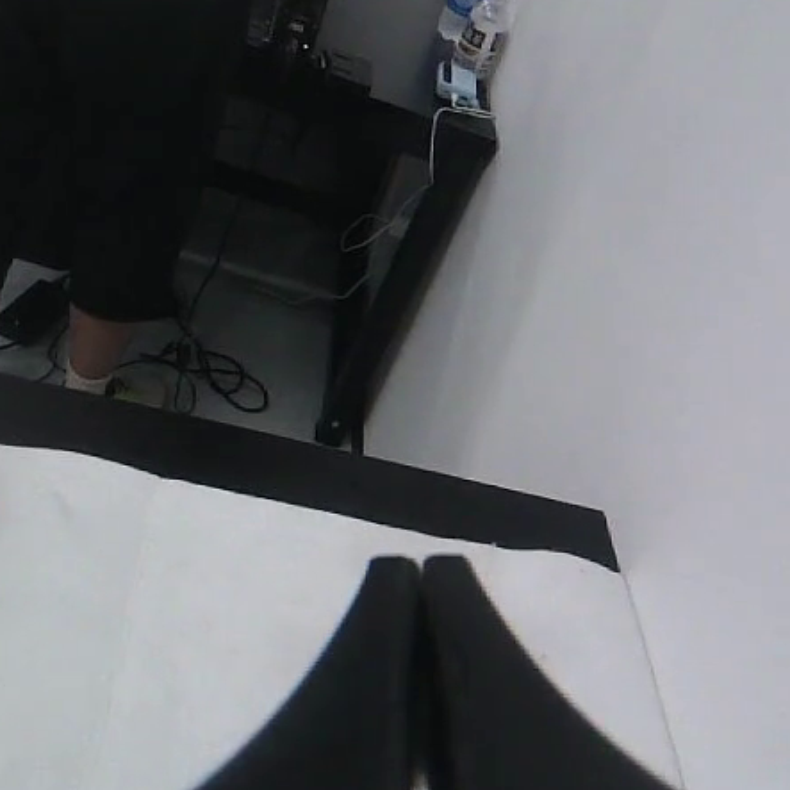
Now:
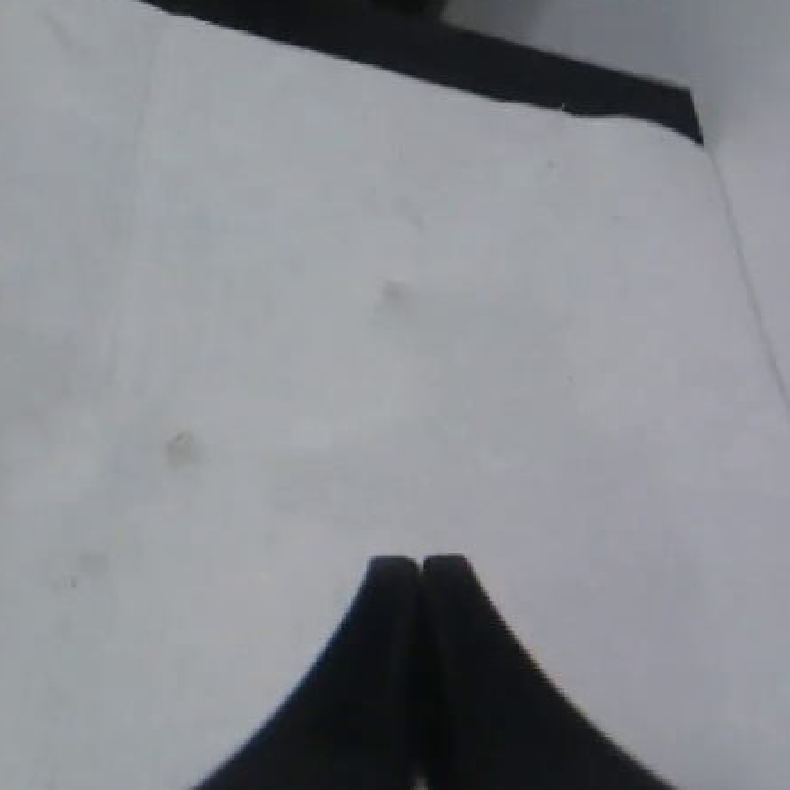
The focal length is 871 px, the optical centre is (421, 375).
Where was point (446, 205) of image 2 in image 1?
hidden
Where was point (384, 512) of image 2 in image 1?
out of view
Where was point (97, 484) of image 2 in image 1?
out of view
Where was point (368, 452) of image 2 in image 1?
out of view
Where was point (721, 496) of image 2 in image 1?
out of view
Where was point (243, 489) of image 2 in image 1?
out of view
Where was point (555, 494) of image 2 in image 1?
out of view
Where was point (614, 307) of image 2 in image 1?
hidden
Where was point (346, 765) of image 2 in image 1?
on the gripper
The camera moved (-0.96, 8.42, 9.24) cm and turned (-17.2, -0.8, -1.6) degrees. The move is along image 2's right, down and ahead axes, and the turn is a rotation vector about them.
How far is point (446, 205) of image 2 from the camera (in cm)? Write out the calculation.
Match in image 1: hidden, so can't triangulate
Depth by eye ≈ 56.2 cm
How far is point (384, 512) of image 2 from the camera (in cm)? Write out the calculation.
Match in image 1: out of view, so can't triangulate
Depth by eye ≈ 43.1 cm
